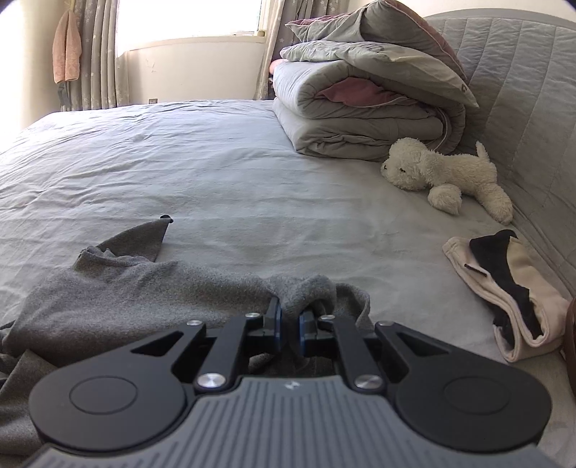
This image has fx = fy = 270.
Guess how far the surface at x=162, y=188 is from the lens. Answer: About 43.4 centimeters.
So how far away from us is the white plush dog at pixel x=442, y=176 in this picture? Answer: About 48.1 centimeters.
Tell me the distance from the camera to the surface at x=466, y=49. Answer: About 62.2 centimeters.
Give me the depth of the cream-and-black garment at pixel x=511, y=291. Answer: About 23.7 centimeters.
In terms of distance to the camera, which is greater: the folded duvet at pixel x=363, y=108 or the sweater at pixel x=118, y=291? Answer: The folded duvet.
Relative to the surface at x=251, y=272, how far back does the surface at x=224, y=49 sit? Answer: About 156.1 centimeters.
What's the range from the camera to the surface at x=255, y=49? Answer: About 190.2 centimeters.
